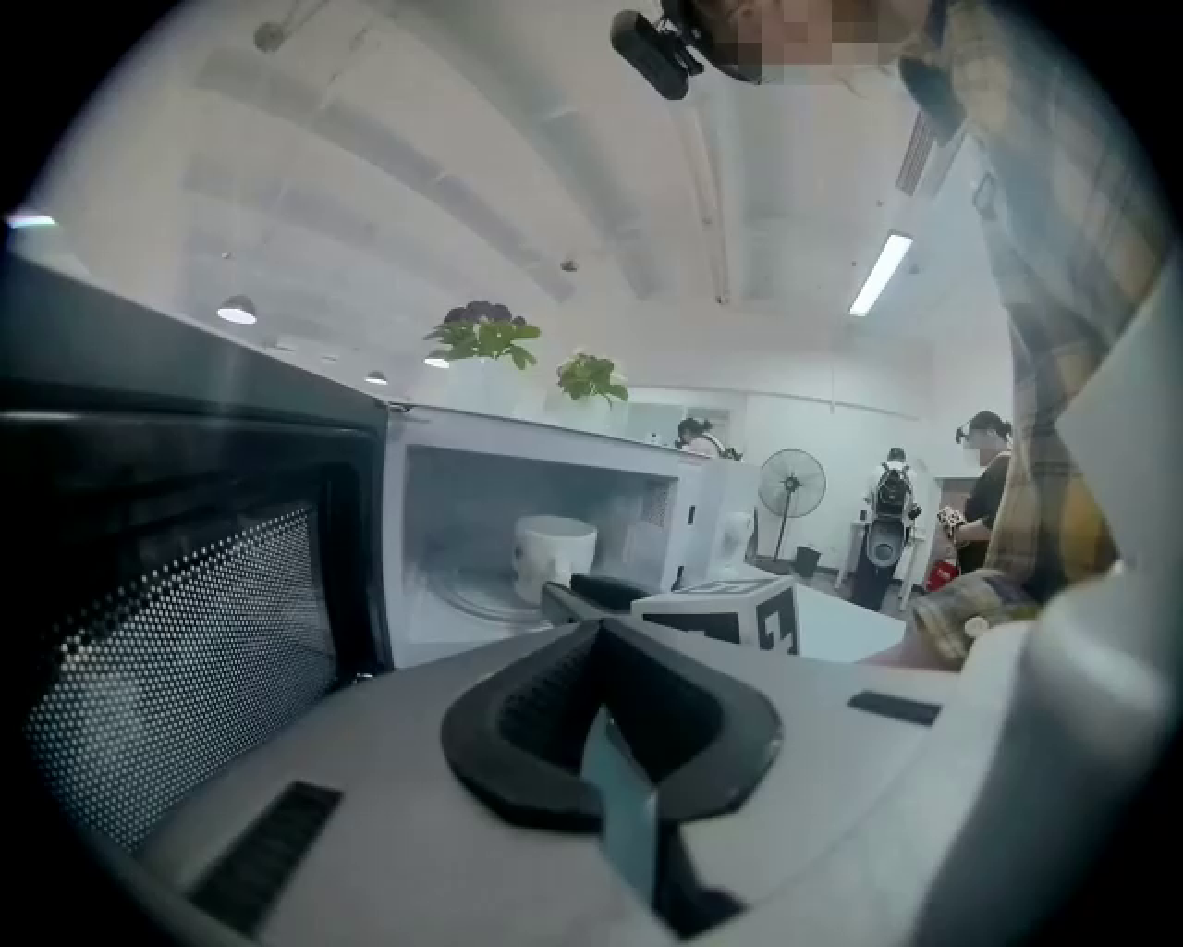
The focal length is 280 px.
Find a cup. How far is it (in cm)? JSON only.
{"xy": [555, 552], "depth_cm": 29.5}
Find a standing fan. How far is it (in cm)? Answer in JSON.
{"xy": [792, 496], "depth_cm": 299.1}
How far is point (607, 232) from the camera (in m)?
2.625
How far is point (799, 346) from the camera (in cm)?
304.3
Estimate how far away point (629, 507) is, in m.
0.401
